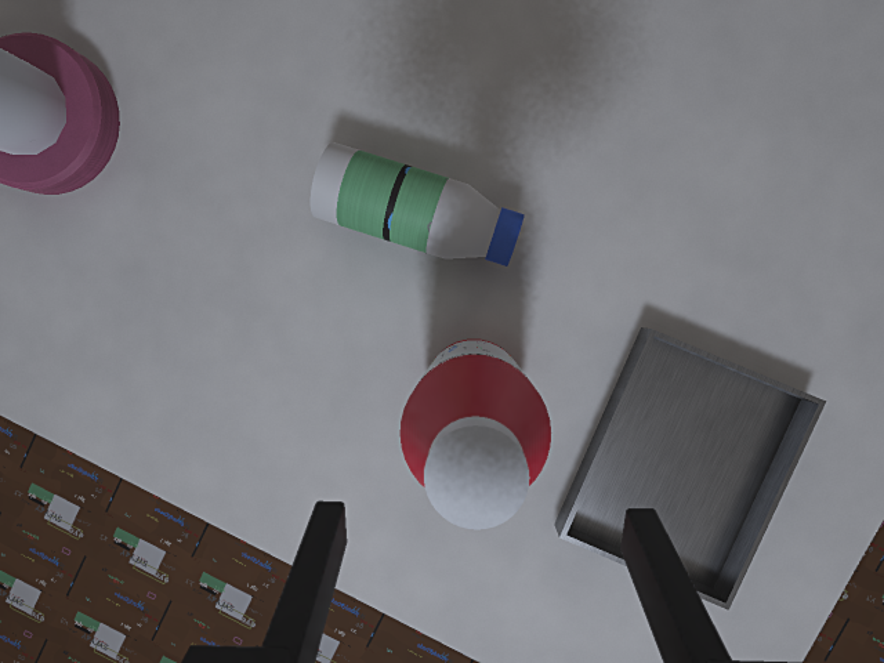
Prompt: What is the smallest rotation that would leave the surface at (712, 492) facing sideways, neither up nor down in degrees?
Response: 90°

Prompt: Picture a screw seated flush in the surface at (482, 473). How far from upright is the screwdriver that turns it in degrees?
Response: 0°

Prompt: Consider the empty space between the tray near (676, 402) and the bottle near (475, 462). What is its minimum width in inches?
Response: 1.9 inches

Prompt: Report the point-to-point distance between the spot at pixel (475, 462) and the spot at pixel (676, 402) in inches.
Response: 8.4 inches

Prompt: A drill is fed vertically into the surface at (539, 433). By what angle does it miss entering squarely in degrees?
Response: 66°

